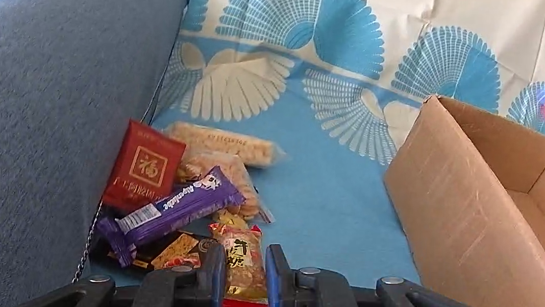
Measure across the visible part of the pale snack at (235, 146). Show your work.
Actual size: about 12.0 cm
Edge pixels: (168, 127), (278, 159)
Size in the image = sqrt((278 - 168)^2 + (159 - 127)^2) = 115 px
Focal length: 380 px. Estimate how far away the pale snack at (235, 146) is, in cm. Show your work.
Depth = focal length * actual size / size in the image = 380 * 12.0 / 115 = 39.7 cm
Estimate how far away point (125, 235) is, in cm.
26.4
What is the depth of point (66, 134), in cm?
19.2
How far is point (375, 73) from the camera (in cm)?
57.6
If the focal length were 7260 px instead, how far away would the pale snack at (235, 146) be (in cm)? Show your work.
Depth = focal length * actual size / size in the image = 7260 * 12.0 / 115 = 757.6 cm
